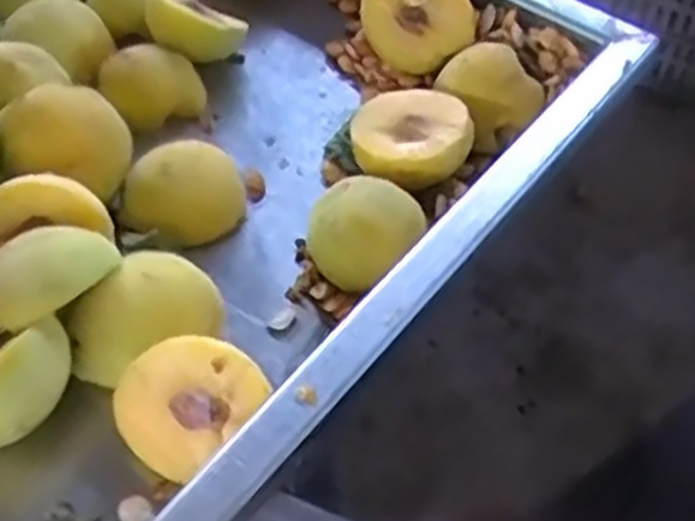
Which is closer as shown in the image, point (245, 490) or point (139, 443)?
point (245, 490)

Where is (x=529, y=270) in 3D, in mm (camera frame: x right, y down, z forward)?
(189, 11, 944)

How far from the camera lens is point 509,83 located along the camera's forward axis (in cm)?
48.6

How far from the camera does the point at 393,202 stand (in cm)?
43.9

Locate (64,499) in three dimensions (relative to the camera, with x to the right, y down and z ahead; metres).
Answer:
(-0.112, 0.095, 0.380)

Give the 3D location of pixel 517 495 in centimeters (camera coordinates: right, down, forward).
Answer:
(14.2, 19.6, 76.1)

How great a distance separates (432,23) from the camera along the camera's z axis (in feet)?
1.694

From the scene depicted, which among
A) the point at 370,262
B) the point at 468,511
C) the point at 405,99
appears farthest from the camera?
the point at 468,511

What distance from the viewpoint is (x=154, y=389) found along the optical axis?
14.71 inches

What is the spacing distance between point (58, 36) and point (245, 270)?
17.7 cm

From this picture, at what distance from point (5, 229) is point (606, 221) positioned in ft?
2.283

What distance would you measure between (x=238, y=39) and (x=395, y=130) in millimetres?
130

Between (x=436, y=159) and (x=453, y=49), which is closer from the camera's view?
(x=436, y=159)

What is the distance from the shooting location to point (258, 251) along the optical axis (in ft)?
1.527

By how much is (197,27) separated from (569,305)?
52.4cm

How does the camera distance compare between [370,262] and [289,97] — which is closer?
[370,262]

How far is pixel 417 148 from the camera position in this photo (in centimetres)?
45.2

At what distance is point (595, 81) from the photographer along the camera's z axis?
480 mm

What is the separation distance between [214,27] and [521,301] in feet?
1.629

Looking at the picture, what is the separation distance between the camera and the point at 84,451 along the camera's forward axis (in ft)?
1.281

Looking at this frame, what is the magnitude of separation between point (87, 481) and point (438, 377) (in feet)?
1.684

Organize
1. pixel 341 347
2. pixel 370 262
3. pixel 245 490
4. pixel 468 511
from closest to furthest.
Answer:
pixel 245 490
pixel 341 347
pixel 370 262
pixel 468 511

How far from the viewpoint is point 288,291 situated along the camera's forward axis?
0.446 m
